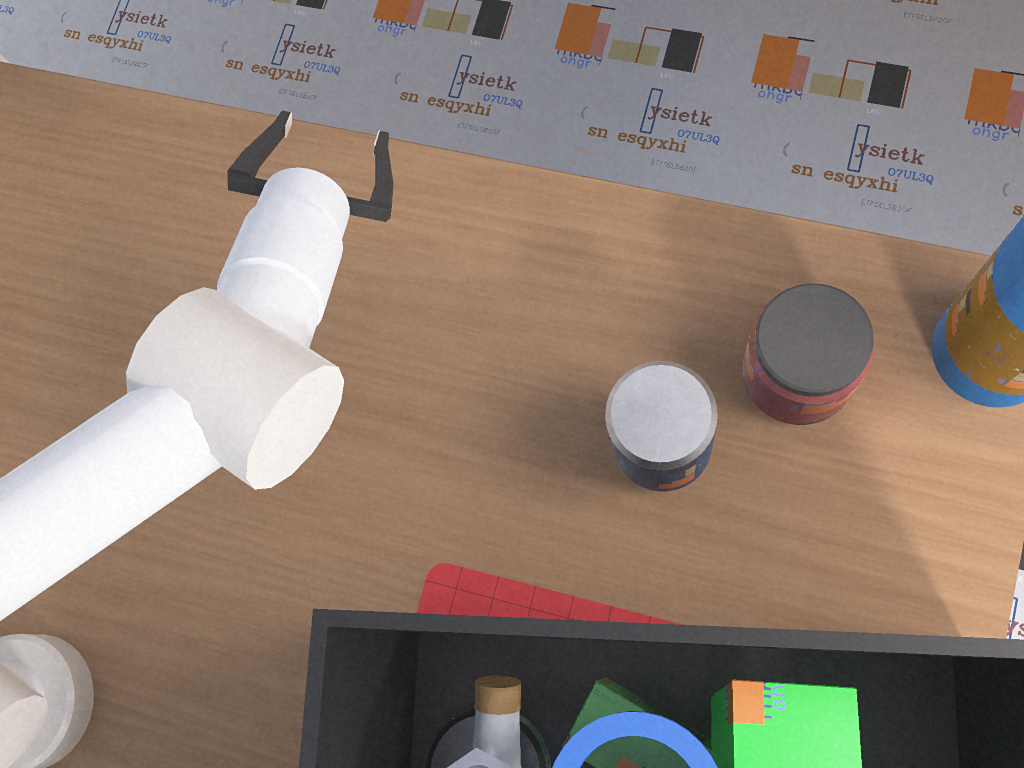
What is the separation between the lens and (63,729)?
776 mm

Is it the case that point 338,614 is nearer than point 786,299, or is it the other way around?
point 338,614

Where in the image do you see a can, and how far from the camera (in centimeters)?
(661, 425), 68.7 centimeters

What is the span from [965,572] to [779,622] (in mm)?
135

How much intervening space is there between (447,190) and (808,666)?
0.469 meters

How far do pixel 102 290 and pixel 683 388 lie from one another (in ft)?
1.702

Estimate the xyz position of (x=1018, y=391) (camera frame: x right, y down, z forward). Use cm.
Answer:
(34.9, 0.5, 71.6)

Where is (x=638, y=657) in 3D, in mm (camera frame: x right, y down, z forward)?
(92, 198, 755)

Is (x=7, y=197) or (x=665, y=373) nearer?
(x=665, y=373)

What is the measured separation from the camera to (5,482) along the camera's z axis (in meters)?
0.527

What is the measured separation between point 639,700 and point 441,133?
138.5 centimetres

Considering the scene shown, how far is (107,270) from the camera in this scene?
2.963 ft

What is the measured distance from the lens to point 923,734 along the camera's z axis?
0.715 meters

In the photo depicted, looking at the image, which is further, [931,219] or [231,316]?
[931,219]

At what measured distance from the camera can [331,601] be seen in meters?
0.803

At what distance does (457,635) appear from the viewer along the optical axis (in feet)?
2.553

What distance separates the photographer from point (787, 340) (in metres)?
0.702

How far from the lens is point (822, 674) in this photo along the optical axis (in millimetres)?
734
